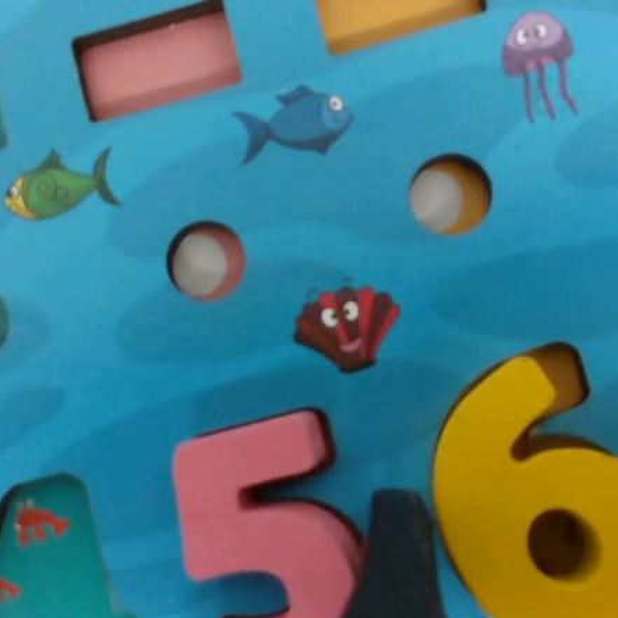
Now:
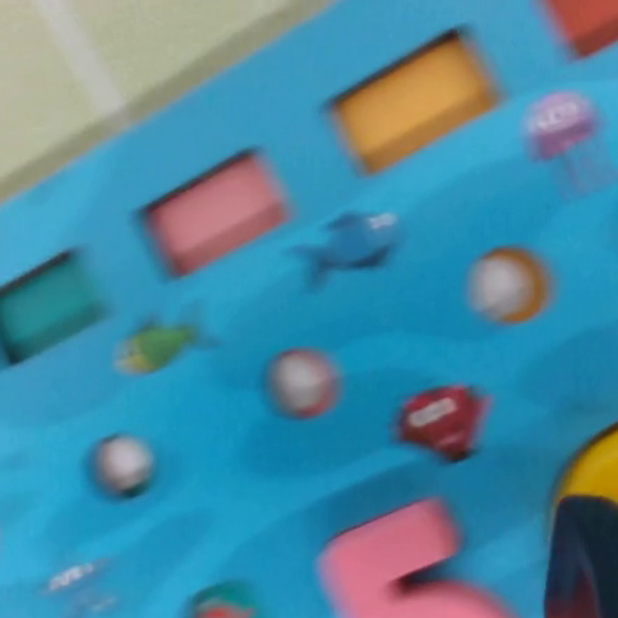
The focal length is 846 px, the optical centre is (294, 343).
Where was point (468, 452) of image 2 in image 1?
[366, 363]
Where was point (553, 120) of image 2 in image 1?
[526, 39]
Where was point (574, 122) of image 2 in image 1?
[546, 44]
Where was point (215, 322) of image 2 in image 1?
[125, 177]
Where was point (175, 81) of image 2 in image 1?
out of view
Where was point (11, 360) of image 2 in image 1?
out of view
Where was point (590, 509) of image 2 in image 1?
on the gripper
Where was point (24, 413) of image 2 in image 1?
out of view
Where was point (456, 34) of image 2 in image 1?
out of view
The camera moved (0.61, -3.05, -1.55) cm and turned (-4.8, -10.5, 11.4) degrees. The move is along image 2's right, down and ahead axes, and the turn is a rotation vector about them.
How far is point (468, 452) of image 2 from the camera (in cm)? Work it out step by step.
In image 1: (366, 363)
Lens distortion: small
With the camera's turn undone = (366, 363) rotated by (4.8, 10.5, -11.4) degrees = (521, 261)
Shift in y = 261 - 452 = -191 px
Pixels from centre = 261 - 343 = -82 px
Depth = (focal length * move down - pixels from centre * move ahead) / shift = (846 * (-3.05) - (-82) * (-1.55)) / (-191) = (-2580.3 - 127.1) / (-191) = -2707.4 / (-191) = 14.2 cm
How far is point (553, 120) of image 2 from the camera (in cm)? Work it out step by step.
In image 1: (526, 39)
Lens distortion: small
With the camera's turn undone = (526, 39) rotated by (4.8, 10.5, -11.4) degrees = (634, -128)
Shift in y = -128 - 120 = -248 px
Pixels from centre = -128 - 343 = -471 px
Depth = (focal length * move down - pixels from centre * move ahead) / shift = (846 * (-3.05) - (-471) * (-1.55)) / (-248) = (-2580.3 - 730.05) / (-248) = -3310.35 / (-248) = 13.3 cm
